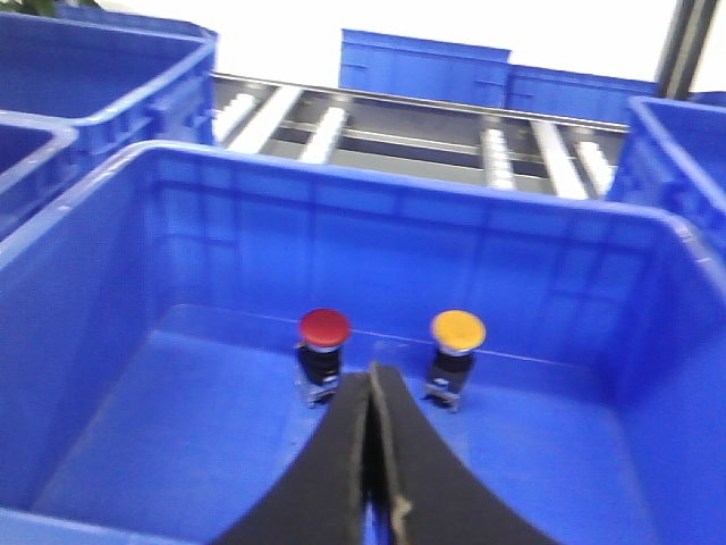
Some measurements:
If the red button at pixel (323, 326) were pulled directly toward the roller conveyor, would it move to the left or right in the image? right
Moving sideways, through which edge could the box at pixel (162, 283) leave the frame after the shorter trip: left or right? left
If both were the same real size, which would look bigger in the photo: the yellow button at pixel (457, 329) or the roller conveyor? the yellow button
Going sideways from the right border of the picture to the yellow button at pixel (457, 329), would the path cross the red button at pixel (323, 326)'s horizontal position? no
Going by the picture, should the roller conveyor be shifted right or left to make it more off-centre? right
After rotating the image 180 degrees, would the roller conveyor be shown lower than the red button at pixel (323, 326)? yes
